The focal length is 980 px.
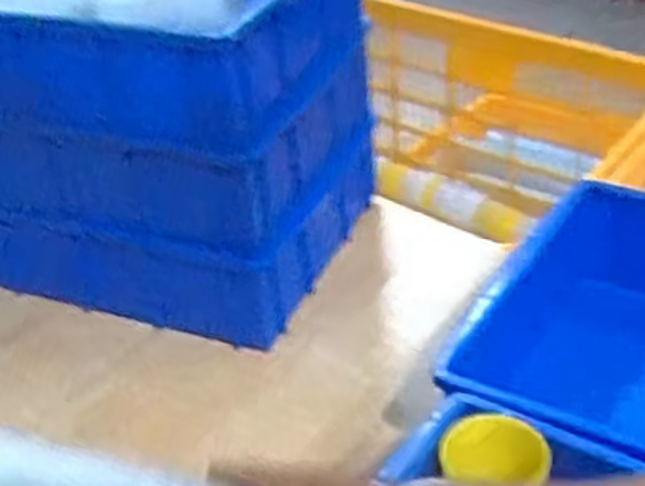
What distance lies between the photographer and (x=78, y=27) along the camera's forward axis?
71.1 cm

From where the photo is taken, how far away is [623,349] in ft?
2.548

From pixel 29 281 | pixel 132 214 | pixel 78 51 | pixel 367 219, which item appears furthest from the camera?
pixel 367 219

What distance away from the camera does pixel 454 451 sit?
0.605m

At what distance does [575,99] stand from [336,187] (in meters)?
0.656

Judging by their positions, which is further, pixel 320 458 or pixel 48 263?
pixel 48 263

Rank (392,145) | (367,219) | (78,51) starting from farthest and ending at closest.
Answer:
1. (392,145)
2. (367,219)
3. (78,51)

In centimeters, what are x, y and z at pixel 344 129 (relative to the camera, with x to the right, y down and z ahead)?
(2.0, -10.2, 88.7)

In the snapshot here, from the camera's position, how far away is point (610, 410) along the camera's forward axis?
77.9 centimetres

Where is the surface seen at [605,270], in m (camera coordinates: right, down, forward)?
(0.223, 0.021, 0.786)

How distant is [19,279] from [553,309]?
484 mm

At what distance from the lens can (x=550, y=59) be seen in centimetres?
131.7

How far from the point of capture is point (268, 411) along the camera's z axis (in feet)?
2.636

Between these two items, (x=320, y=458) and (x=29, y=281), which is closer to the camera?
(x=320, y=458)

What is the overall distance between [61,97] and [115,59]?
0.224 ft

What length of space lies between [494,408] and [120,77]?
0.360m

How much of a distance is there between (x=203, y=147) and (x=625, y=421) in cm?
38.9

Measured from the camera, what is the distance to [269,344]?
85.5cm

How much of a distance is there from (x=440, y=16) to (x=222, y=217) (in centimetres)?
63.7

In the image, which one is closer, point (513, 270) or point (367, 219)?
point (513, 270)

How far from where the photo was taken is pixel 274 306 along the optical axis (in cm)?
84.3

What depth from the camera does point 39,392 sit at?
80.8cm

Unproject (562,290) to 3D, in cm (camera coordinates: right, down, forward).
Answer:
(19.0, 3.7, 78.9)
